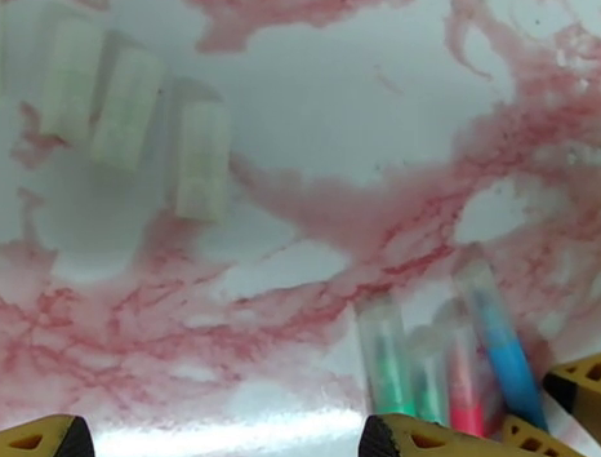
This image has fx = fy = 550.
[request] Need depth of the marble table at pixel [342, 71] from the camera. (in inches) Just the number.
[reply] 7.3
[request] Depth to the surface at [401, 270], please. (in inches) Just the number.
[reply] 7.9
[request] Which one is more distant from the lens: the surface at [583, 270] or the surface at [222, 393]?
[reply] surface at [583, 270]
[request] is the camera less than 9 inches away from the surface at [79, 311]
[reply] yes
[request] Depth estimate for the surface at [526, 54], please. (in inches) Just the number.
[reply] 8.5
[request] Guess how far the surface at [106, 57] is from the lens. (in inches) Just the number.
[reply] 6.3
